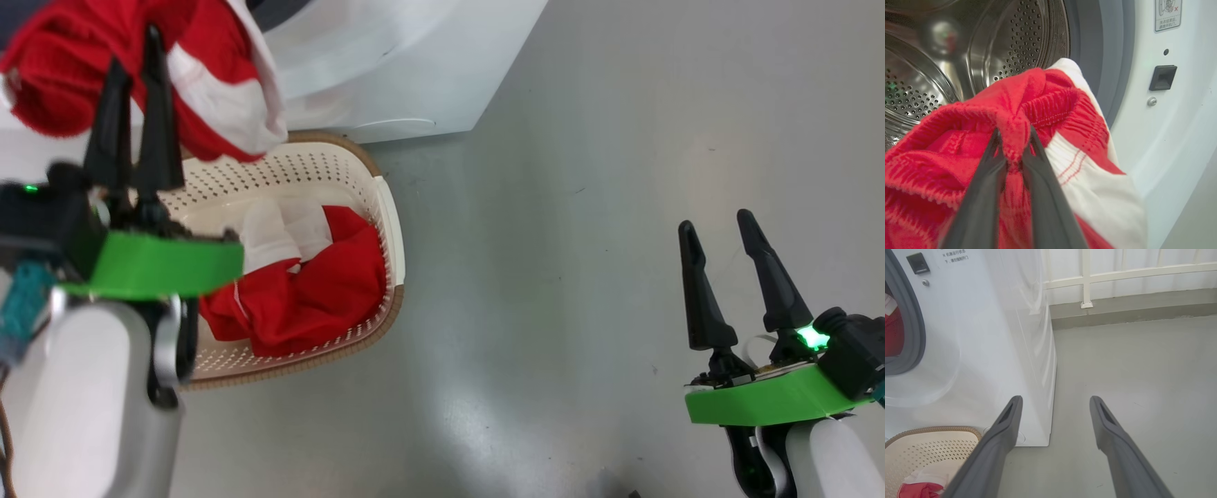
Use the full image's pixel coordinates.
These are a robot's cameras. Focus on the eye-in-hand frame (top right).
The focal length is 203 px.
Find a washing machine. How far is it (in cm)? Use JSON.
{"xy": [1190, 116], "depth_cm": 18.5}
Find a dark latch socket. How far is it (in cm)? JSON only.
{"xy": [1162, 77], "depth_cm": 17.3}
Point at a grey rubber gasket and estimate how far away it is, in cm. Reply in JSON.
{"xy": [1099, 33], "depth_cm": 14.4}
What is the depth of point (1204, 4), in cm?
14.8
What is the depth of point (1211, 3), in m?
0.146
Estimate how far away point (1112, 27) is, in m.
0.140
